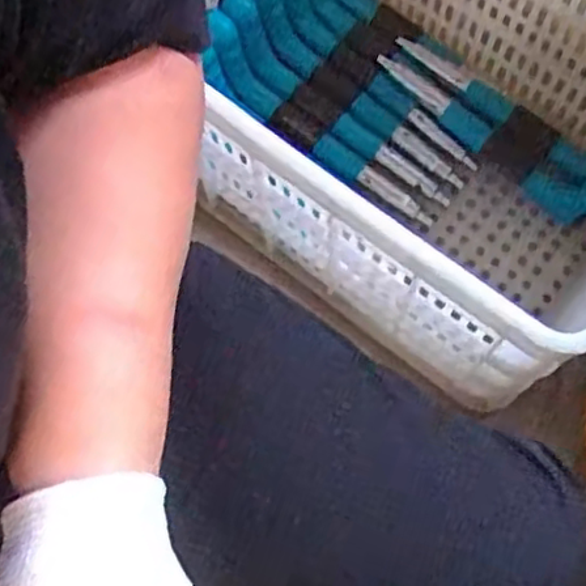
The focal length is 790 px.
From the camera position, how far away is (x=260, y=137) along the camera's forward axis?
1.986 feet

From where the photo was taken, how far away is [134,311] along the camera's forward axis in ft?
0.946

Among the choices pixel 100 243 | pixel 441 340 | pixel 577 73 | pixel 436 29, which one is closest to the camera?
pixel 100 243

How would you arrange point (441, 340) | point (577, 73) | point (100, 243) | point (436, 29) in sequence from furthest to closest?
point (436, 29) → point (577, 73) → point (441, 340) → point (100, 243)

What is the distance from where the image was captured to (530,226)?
2.896 feet

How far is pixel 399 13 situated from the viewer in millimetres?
951

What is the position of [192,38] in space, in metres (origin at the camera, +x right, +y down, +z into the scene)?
(-0.040, -0.103, 0.319)

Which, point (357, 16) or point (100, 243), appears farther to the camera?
point (357, 16)

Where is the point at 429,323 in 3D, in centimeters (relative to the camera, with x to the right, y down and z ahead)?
(12.5, 2.7, 71.0)

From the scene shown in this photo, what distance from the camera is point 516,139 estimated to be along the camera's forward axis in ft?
2.930

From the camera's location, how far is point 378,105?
0.920m

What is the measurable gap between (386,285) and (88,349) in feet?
1.507

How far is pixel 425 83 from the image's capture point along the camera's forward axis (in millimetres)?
912

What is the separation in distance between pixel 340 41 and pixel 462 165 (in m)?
0.218

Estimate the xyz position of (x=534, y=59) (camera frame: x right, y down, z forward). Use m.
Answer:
(0.268, -0.259, 0.852)

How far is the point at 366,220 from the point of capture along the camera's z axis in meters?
0.580

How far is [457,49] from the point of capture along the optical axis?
0.930 metres

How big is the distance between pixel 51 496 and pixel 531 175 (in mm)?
751

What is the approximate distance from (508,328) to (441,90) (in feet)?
1.390

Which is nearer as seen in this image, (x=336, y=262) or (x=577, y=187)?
(x=336, y=262)

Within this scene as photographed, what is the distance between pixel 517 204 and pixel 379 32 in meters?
0.276

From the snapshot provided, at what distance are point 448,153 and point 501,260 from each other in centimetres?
13.9

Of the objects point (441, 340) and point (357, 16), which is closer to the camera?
point (441, 340)
